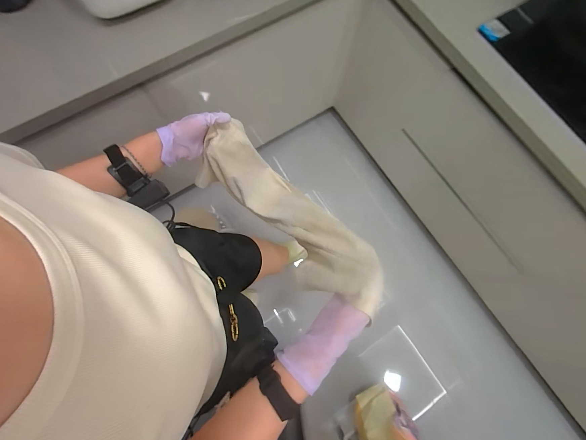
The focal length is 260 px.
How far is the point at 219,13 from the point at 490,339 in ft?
8.86

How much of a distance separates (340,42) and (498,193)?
33.85 inches

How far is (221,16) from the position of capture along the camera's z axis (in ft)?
2.59

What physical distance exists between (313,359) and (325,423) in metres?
1.06

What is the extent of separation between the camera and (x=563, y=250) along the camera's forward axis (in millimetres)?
893

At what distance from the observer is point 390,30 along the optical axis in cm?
91.3

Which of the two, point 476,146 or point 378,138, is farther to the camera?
point 378,138

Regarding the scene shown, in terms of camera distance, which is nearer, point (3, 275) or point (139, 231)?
point (3, 275)

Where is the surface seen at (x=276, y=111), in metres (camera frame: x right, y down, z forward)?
(-0.091, -0.608, 1.457)

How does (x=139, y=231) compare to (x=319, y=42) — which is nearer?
(x=139, y=231)

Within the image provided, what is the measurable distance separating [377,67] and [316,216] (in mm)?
878

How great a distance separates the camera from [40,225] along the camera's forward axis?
0.18 m

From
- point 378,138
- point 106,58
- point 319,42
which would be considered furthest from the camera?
point 378,138

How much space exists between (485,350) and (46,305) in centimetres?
270.1

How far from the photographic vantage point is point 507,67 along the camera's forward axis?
74.0 cm

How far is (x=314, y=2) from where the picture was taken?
2.551 ft

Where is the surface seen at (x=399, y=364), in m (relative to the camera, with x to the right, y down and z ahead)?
(1.005, 1.362, 2.451)

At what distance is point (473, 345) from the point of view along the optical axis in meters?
2.13

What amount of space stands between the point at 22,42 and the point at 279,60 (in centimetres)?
86.4

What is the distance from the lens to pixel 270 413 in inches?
12.50

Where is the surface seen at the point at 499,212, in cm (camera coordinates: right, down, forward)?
(82.1, -3.0, 103.5)

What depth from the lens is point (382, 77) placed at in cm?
109.9

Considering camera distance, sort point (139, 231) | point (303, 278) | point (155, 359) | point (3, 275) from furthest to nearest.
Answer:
point (303, 278), point (139, 231), point (155, 359), point (3, 275)
